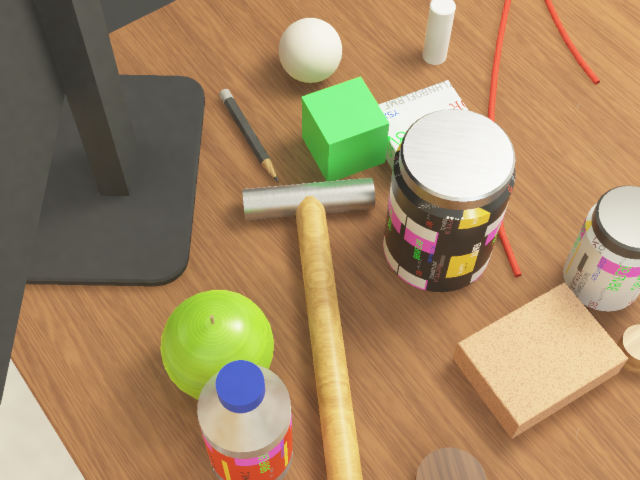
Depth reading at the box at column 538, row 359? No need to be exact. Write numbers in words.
six hundred eighty-six millimetres
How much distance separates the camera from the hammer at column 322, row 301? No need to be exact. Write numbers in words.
seven hundred fourteen millimetres
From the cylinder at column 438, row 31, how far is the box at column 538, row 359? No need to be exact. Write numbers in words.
three hundred twenty-two millimetres
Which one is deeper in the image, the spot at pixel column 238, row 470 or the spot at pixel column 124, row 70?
the spot at pixel column 124, row 70
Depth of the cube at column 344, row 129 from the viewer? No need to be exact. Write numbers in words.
seven hundred sixty-four millimetres
